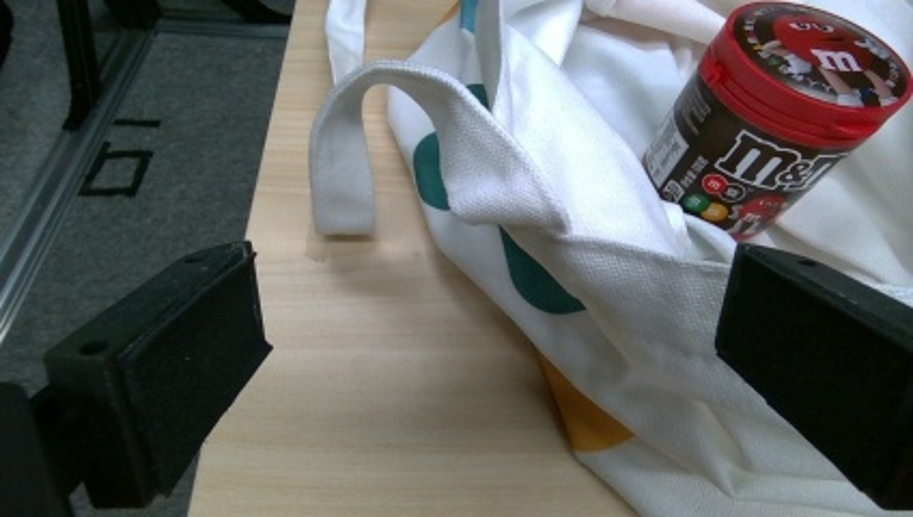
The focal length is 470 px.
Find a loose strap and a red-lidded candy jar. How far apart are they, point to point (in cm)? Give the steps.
Loose strap: pixel (343, 151), depth ≈ 17.2 cm
Red-lidded candy jar: pixel (769, 119), depth ≈ 15.9 cm
Difference across the image ≈ 15.0 cm
Depth difference = 17.2 - 15.9 = 1.3 cm
Straight-line distance = sqrt(difference across the image^2 + depth difference^2) = sqrt(15.0^2 + 1.3^2) = 15.1 cm
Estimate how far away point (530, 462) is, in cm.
17.2
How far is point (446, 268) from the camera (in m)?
0.208
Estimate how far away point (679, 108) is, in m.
0.193
